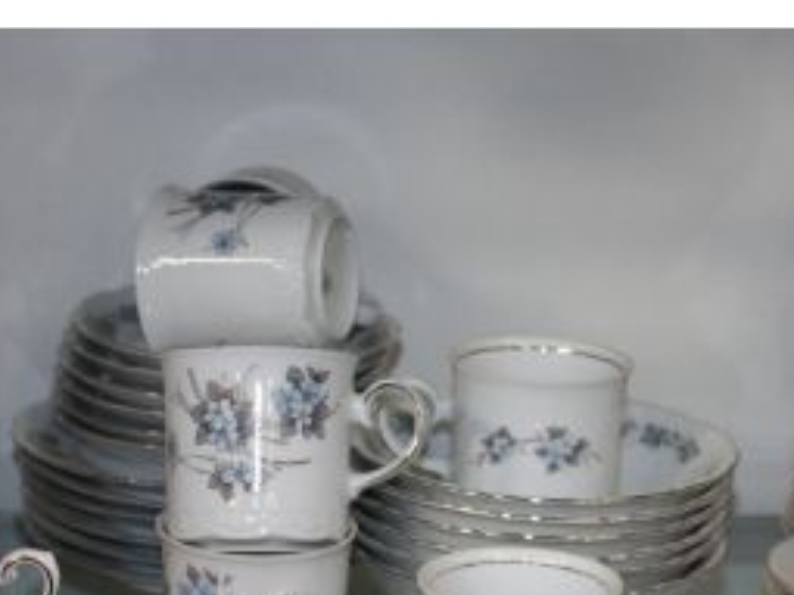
- Jaw opening for the floral teacup at <272, 440>?
- 10 cm
- How long is the stack of saucer at <602, 531> physically?
- 15 cm
- Distance between the stacked teacup at <256, 443> and the stack of saucer at <602, 531> please
- 15 cm
